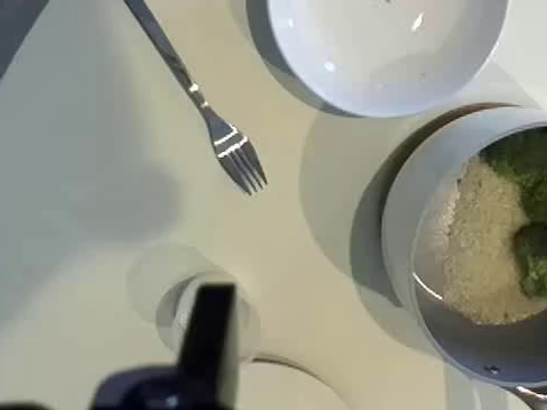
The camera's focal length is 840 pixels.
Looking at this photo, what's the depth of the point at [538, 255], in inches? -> 26.6 inches
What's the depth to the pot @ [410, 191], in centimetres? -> 63.3 centimetres
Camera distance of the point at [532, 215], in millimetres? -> 679 millimetres
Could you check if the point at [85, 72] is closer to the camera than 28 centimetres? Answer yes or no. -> no
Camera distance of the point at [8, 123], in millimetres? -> 643 millimetres
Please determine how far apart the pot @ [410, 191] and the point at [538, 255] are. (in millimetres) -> 130 millimetres
